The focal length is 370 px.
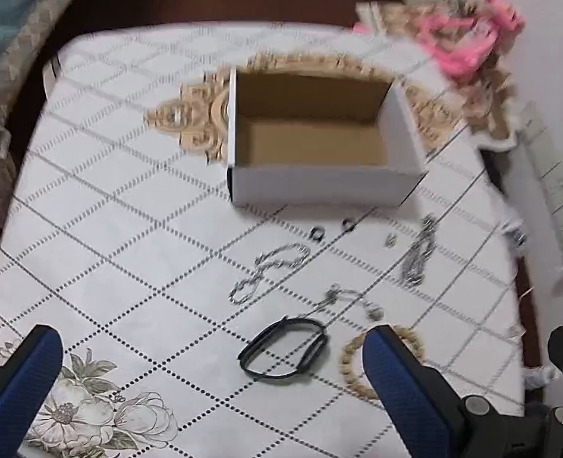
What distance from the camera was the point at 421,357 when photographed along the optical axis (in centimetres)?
31.9

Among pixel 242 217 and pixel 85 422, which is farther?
pixel 242 217

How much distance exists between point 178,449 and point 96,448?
0.072 metres

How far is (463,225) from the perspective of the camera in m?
0.384

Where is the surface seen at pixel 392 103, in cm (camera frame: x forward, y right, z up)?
(36.8, 12.5, 13.3)

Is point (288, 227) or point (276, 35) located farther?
point (276, 35)

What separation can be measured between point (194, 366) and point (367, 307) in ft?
0.546

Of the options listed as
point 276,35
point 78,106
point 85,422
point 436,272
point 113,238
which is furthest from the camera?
point 276,35

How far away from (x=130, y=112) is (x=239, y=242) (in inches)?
8.33

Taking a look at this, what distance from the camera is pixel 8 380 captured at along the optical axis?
6.5 centimetres

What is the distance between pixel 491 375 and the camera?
317mm

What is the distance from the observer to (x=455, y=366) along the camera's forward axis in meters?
0.318

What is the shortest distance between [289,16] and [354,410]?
4.366 feet

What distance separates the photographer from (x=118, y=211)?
34.0 cm

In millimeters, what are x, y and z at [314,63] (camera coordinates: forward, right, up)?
(460, 52, 223)

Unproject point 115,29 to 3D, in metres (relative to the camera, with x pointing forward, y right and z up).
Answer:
(1.101, -0.583, 0.748)

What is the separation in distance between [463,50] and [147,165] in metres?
0.760

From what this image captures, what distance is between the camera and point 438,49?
0.861 m

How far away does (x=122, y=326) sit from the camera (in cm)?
29.6

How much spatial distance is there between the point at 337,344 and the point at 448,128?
0.316 m

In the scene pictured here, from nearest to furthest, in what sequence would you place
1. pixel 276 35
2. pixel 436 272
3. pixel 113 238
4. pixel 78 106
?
pixel 113 238
pixel 436 272
pixel 78 106
pixel 276 35

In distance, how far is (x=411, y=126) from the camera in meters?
0.338

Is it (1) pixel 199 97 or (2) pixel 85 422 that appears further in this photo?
(1) pixel 199 97
